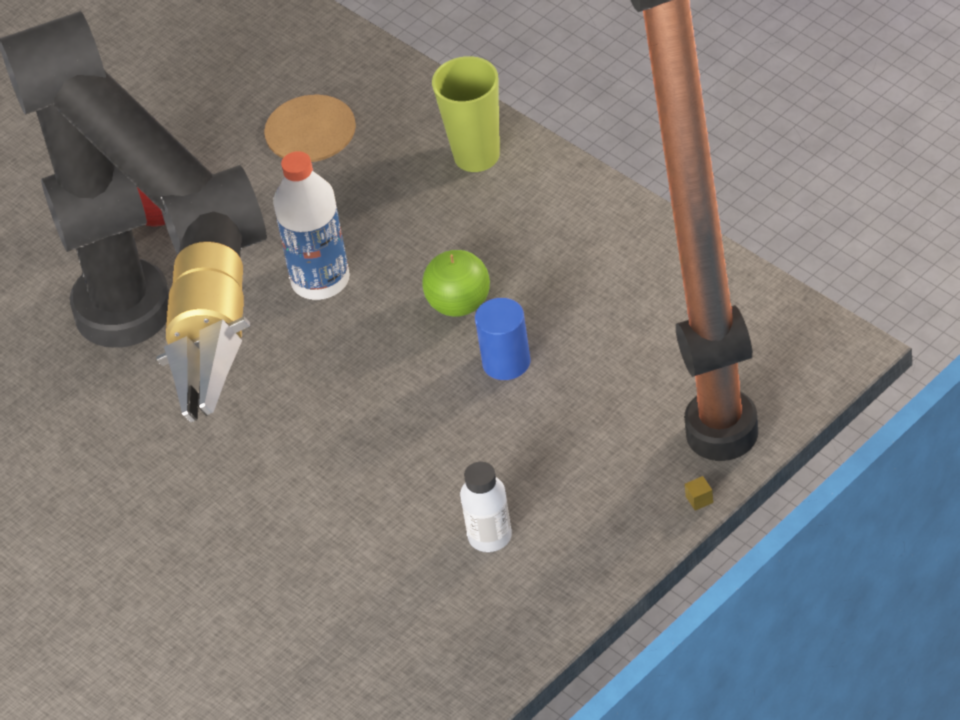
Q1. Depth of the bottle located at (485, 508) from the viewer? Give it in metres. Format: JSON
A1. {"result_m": 3.59}

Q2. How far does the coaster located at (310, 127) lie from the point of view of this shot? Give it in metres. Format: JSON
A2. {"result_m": 4.05}

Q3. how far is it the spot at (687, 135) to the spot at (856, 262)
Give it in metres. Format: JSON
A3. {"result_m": 1.42}

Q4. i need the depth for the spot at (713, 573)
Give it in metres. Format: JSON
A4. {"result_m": 4.48}

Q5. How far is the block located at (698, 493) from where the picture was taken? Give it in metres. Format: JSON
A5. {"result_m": 3.63}

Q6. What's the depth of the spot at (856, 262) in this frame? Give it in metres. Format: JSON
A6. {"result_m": 4.79}

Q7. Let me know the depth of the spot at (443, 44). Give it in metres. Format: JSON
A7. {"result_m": 5.14}

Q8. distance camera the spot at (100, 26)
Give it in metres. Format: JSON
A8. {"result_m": 4.19}

